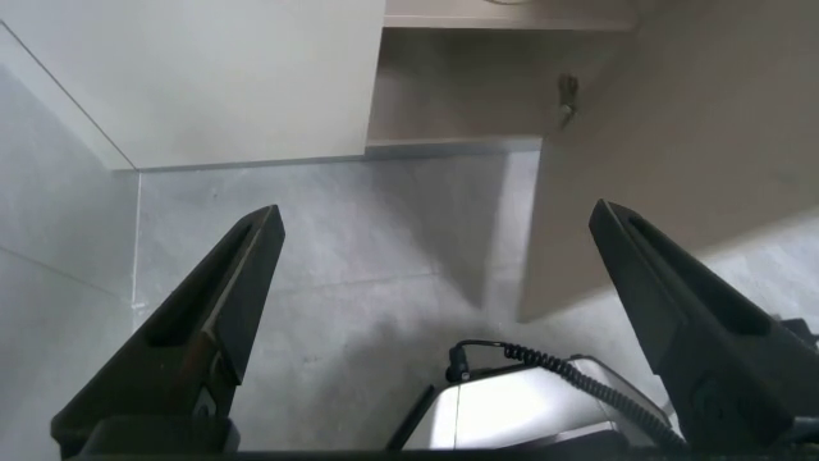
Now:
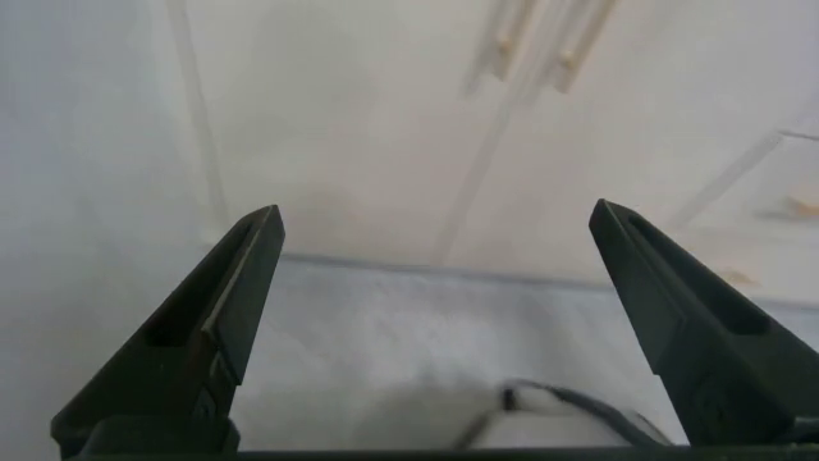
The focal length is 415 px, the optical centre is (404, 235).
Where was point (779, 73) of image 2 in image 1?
out of view
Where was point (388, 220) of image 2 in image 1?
[290, 119]
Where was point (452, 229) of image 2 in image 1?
[365, 117]
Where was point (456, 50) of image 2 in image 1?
out of view
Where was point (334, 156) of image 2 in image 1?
[194, 58]
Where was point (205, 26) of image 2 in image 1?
out of view
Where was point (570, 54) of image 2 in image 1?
out of view
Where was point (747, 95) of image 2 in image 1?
out of view
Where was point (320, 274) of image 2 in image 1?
[245, 180]
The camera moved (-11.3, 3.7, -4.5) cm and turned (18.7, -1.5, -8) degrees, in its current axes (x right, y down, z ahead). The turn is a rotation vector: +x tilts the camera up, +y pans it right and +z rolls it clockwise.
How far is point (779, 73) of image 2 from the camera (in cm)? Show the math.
Same point in image 1: out of view, so can't triangulate
Depth ≈ 49.0 cm
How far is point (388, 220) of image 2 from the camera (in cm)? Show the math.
Same point in image 1: (290, 119)
Lens distortion: small
With the camera's turn undone = (290, 119) rotated by (-18.7, 1.5, 8) degrees = (313, 244)
Parallax in x = 313 - 388 = -75 px
Pixels from centre = 313 - 404 = -91 px
Depth = (focal length * move right - pixels from centre * move ahead) / parallax = (415 * (-11.3) - (-91) * (-4.5)) / (-75) = (-4689.5 - 409.5) / (-75) = -5099 / (-75) = 68.0 cm
